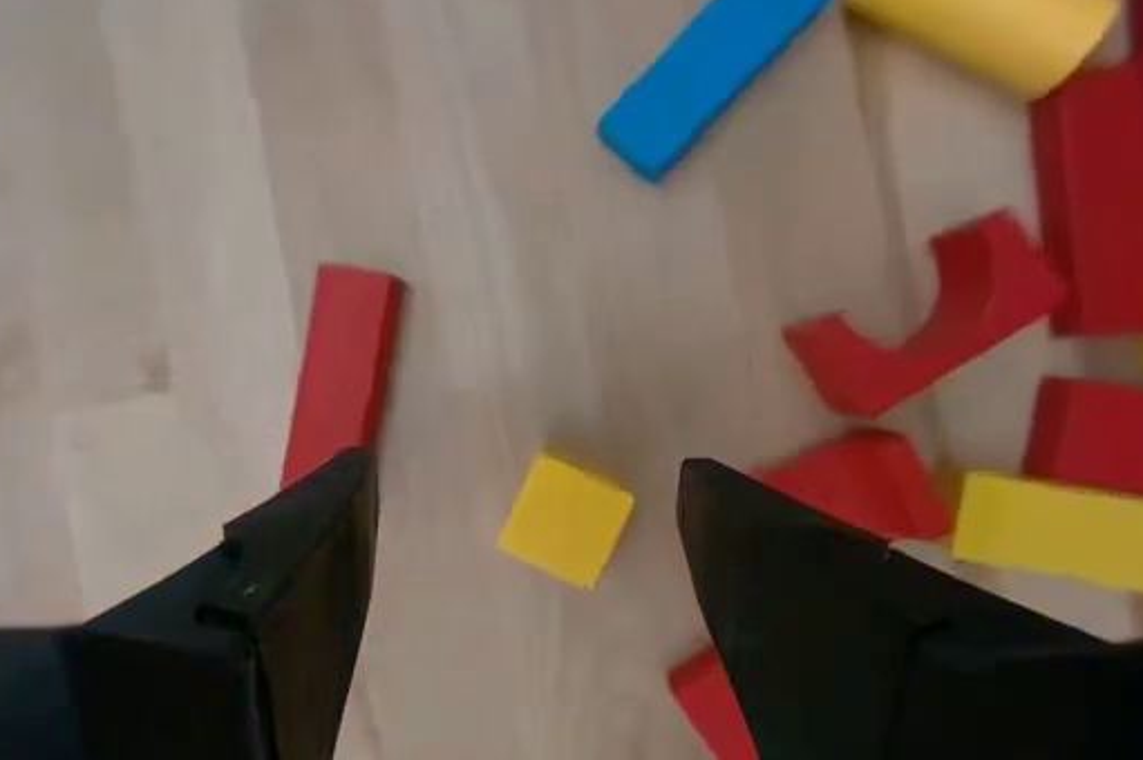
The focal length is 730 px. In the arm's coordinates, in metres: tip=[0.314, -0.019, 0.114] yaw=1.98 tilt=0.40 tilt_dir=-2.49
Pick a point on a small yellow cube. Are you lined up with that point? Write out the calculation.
Small yellow cube: at (564, 521)
Spot straight below the gripper: (555, 441)
Gap right in the picture ≈ 0.003 m
Gap up in the picture ≈ -0.021 m
Picture right, in the arm's axes = (cos(yaw), sin(yaw)) = (cos(1.98), sin(1.98)) = (-0.398, 0.917)
Picture up, in the arm's axes = (-sin(yaw), cos(yaw)) = (-0.917, -0.398)
Move = gap right × picture right + gap up × picture up = 0.003 × (-0.398, 0.917) + (-0.021) × (-0.917, -0.398) = (0.018, 0.011) m
Goal = tip + move = (0.314, -0.019) + (0.018, 0.011) = (0.332, -0.008) m
Length of the move = √(0.018² + 0.011²) = 0.021 m
Lined up (within 0.02 m)? 0.021 ≥ 0.02, so no
